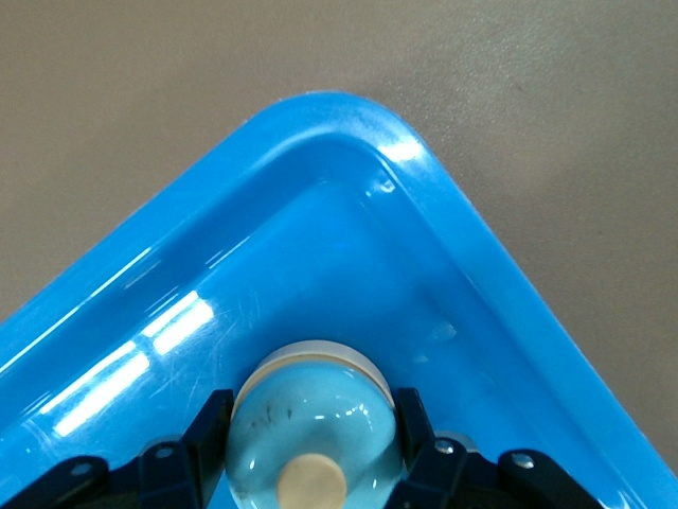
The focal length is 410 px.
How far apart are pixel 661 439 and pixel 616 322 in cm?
5.0

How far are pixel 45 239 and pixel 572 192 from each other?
0.673ft

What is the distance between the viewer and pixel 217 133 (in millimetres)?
156

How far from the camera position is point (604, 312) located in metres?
0.15

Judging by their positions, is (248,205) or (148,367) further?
(148,367)

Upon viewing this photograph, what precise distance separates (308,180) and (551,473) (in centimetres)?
11.2

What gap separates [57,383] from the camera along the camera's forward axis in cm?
15.8

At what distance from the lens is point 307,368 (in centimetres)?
13.2

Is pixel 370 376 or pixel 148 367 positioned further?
pixel 148 367

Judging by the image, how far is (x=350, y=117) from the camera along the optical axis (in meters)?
0.12

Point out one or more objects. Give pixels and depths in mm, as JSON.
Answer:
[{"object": "bell", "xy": [311, 419], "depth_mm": 121}]

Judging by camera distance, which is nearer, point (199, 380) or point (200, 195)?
point (200, 195)

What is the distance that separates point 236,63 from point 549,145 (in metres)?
0.12

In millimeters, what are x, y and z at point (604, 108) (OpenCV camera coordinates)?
(97, -54, 149)

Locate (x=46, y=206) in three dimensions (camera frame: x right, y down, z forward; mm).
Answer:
(-117, -20, 160)

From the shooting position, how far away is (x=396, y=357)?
6.19 inches

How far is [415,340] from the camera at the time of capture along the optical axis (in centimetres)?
15.6

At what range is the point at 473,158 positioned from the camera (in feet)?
0.50
